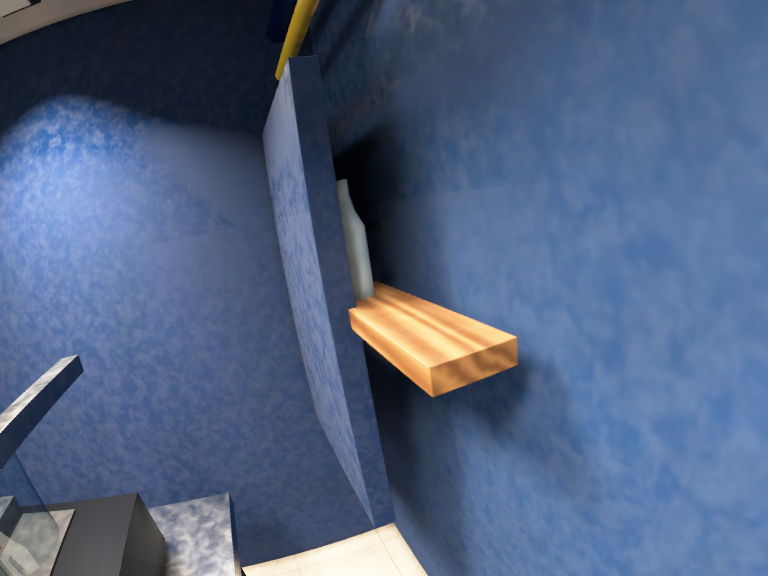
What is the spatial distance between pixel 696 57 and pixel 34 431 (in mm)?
2436

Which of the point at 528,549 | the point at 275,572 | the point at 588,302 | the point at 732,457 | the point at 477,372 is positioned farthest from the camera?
the point at 275,572

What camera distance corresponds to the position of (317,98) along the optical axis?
0.799 meters

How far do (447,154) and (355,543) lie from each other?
84.10 inches

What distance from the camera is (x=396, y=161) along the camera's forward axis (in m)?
1.001

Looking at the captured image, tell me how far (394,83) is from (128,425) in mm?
1758

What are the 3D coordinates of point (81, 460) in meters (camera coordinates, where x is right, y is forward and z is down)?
(-1.475, 1.378, 0.841)

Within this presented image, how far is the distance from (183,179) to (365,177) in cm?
78.6

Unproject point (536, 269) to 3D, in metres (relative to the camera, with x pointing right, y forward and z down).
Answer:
(0.247, 0.601, -0.030)

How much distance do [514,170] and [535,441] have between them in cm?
50.3

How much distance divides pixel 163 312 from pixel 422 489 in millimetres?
1286

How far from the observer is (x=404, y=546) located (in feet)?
6.155

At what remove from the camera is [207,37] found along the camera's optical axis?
133.7cm

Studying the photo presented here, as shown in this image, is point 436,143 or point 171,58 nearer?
point 436,143

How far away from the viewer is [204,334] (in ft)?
5.087

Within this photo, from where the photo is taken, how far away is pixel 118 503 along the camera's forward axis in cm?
88.2

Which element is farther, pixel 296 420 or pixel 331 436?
pixel 296 420

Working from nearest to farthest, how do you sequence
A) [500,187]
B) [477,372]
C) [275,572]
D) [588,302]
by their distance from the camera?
[588,302], [477,372], [500,187], [275,572]

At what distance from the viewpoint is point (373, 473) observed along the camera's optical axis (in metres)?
1.003

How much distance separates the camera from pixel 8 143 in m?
1.065

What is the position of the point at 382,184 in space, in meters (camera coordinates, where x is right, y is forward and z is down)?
(-0.004, 1.126, -0.305)

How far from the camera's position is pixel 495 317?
741 millimetres
